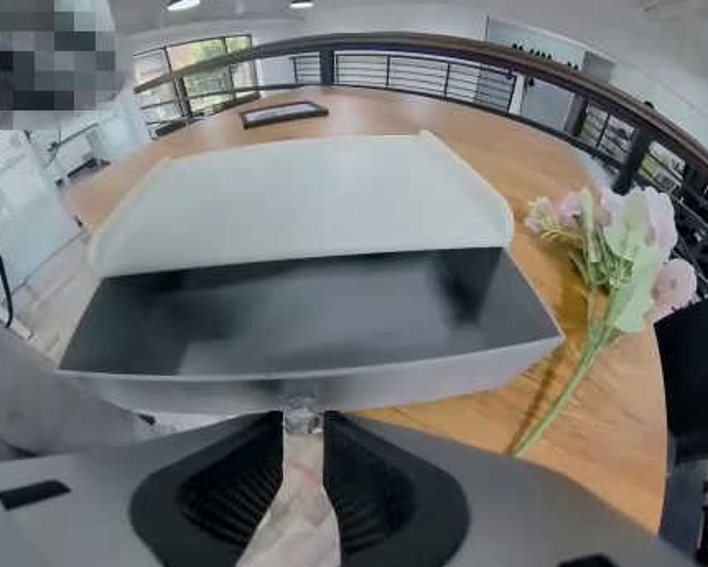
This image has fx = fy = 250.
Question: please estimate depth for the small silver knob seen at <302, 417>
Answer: 10.0cm.

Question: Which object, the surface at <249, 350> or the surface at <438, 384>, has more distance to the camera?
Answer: The surface at <249, 350>.

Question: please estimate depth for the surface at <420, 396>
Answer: 12.5cm.

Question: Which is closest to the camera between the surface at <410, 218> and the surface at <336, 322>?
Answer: The surface at <410, 218>.

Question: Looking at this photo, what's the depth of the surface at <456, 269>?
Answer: 18.0cm.

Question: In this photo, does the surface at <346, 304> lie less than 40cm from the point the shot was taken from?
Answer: Yes.

